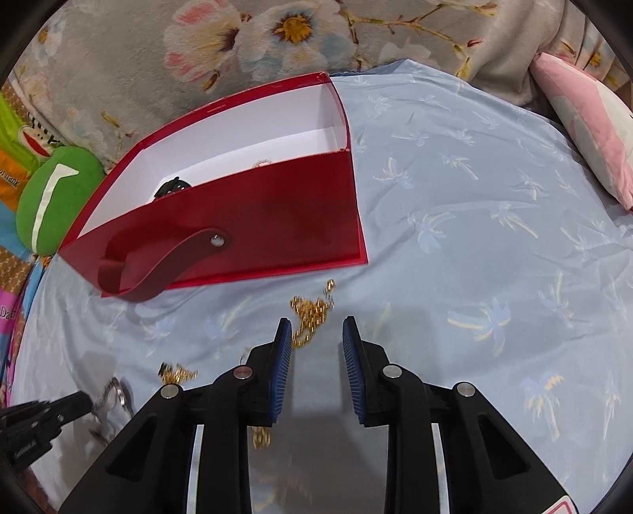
- Report the depth value at pixel 432,320. Give it in cm.
= 14.5
- How far apart are pixel 432,320 and pixel 191,251 in real space, point to point, in cm?
= 17.1
- how far away is pixel 433,161 from the camera in this shot
Give it in cm.
= 24.2
- Checking: how far is pixel 186,135 from pixel 433,161, in cm?
= 35.6
- How far from the camera would you say pixel 191,251 is, in cm?
= 15.8
- Could you estimate how far pixel 313,448 is from the camera, in cm?
= 11.3
- Estimate how far from the lens pixel 186,135 is. Give it in cm.
= 30.7
- Estimate how far pixel 484,296 lies from pixel 187,89 in the physical scene. Give it in cm.
= 60.0
